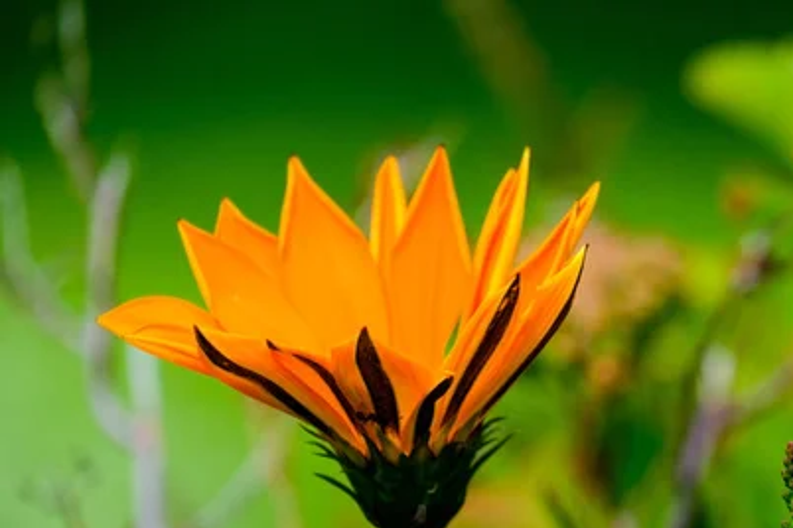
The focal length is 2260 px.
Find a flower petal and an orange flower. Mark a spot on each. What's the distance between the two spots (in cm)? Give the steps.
Flower petal: pixel (429, 268), depth ≈ 33.2 cm
Orange flower: pixel (367, 308), depth ≈ 32.7 cm
Offset across the image ≈ 1.0 cm
Depth offset = 33.2 - 32.7 = 0.5 cm
Total distance = √(offset across the image² + depth offset²) = √(1.0² + 0.5²) = 1.1 cm
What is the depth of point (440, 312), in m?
0.333
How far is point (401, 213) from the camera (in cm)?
33.6
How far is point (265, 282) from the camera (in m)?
0.328
